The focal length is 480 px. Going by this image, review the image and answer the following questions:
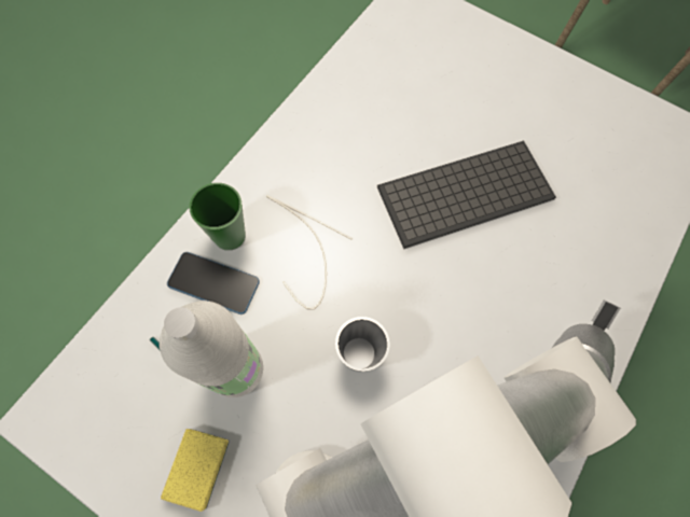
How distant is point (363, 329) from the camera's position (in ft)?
2.44

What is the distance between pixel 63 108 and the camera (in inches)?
66.76

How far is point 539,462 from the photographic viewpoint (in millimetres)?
267

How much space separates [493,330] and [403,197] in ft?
0.90

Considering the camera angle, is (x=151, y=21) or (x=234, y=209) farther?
(x=151, y=21)

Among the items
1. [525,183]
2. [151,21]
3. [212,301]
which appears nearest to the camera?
[212,301]

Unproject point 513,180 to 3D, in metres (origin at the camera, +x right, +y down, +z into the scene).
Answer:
(0.308, -0.143, 0.884)

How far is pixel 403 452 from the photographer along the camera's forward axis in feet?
0.87

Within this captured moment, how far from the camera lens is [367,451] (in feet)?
1.15

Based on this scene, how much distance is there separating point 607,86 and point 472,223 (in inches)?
17.67

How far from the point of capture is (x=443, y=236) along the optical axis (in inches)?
33.65

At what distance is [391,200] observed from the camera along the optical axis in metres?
0.86

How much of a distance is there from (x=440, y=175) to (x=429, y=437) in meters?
0.69

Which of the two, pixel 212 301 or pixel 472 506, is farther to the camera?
pixel 212 301

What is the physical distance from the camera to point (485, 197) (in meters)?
0.87

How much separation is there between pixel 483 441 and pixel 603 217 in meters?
0.76

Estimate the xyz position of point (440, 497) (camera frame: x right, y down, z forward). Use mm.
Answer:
(50, 124, 252)

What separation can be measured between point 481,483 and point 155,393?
0.62m

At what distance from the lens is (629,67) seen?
185.3cm

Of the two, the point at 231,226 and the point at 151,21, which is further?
the point at 151,21

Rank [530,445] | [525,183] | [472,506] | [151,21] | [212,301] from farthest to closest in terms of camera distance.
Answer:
[151,21] → [525,183] → [212,301] → [530,445] → [472,506]

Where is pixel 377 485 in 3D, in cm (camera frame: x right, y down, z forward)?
(2.2, 14.9, 31.8)

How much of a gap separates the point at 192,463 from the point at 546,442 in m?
0.53
